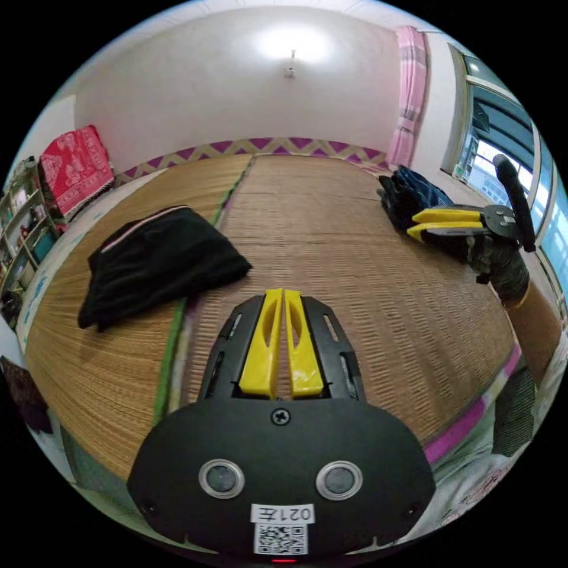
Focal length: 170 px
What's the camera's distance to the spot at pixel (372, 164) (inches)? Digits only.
58.1
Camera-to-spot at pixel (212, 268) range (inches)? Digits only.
12.7
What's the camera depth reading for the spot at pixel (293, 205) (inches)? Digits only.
22.6
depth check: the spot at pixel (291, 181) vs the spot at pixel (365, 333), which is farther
spot at pixel (291, 181)
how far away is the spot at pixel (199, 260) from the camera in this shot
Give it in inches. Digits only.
12.7
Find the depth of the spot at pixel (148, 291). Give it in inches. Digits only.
10.8
